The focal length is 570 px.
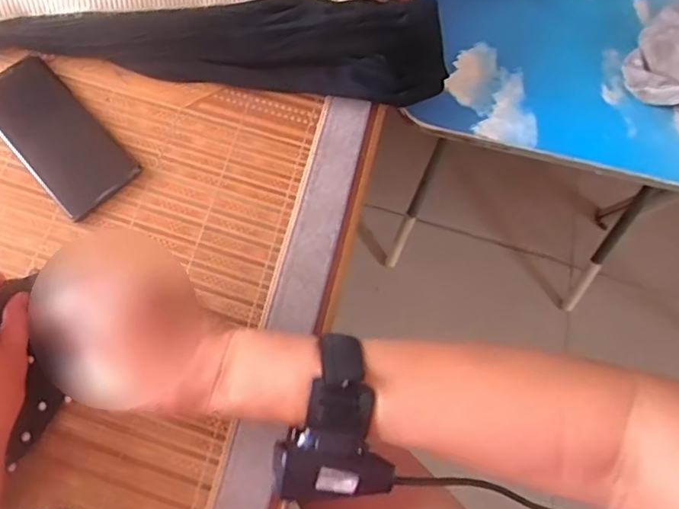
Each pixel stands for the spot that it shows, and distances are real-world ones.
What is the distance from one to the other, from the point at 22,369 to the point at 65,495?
0.090 meters

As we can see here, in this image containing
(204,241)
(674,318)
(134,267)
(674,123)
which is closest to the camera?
(134,267)

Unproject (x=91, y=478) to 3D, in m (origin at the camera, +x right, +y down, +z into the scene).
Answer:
(-0.173, 0.154, 0.396)

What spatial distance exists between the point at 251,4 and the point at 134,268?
0.310m

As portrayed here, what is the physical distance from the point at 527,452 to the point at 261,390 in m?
0.142

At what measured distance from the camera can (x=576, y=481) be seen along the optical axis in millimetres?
334

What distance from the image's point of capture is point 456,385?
33.2 centimetres

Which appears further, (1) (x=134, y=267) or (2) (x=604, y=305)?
(2) (x=604, y=305)

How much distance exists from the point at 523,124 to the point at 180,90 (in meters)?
0.337

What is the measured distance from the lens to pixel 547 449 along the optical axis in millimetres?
328

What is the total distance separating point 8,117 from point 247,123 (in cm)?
21.0

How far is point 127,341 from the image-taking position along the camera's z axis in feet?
1.117

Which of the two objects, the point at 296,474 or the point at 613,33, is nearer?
the point at 296,474

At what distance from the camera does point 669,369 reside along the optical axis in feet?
4.664

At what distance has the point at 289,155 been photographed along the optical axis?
490 mm

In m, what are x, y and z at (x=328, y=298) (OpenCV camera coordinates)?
(-0.012, 0.033, 0.465)

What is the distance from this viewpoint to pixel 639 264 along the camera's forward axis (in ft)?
4.423

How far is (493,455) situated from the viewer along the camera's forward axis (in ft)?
1.097

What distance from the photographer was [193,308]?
0.351 metres

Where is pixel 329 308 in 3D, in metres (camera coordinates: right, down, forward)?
(-0.011, 0.040, 0.464)

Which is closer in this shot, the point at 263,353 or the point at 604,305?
the point at 263,353

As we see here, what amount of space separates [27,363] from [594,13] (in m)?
0.663

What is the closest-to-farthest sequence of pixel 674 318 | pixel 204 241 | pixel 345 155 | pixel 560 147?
pixel 204 241, pixel 345 155, pixel 560 147, pixel 674 318
